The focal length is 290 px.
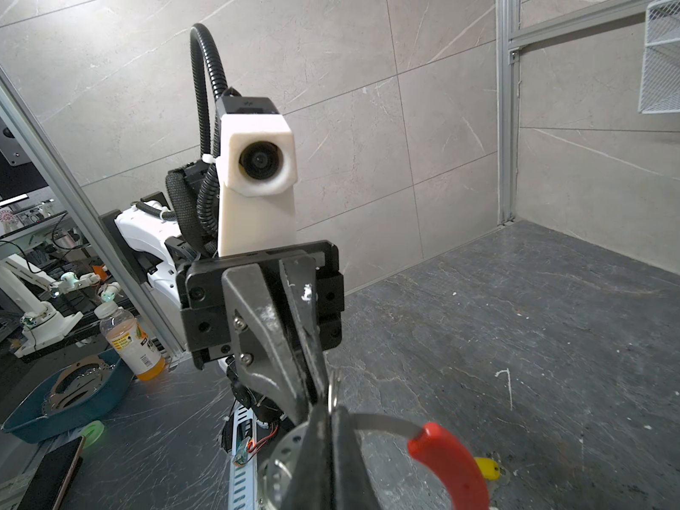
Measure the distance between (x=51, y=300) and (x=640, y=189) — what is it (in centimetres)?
173.1

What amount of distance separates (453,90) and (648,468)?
741 millimetres

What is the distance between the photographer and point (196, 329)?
16.3 cm

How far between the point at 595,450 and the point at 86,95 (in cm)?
96.7

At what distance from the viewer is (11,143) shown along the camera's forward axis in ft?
2.005

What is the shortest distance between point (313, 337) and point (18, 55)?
29.99 inches

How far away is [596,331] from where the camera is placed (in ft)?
1.600

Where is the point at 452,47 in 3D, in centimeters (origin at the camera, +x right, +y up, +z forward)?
(27.1, 47.1, 70.2)

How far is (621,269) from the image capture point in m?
0.585

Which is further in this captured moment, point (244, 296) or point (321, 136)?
point (321, 136)

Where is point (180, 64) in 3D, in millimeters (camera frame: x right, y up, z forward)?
(-321, 357, 564)

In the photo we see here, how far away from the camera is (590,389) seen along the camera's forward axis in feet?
1.365

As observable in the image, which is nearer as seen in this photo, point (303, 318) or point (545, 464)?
point (303, 318)

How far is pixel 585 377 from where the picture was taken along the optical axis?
431mm

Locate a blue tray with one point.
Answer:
(70, 398)

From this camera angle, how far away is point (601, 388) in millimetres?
414

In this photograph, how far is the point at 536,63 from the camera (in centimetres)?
68.7

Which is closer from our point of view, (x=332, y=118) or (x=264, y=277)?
(x=264, y=277)
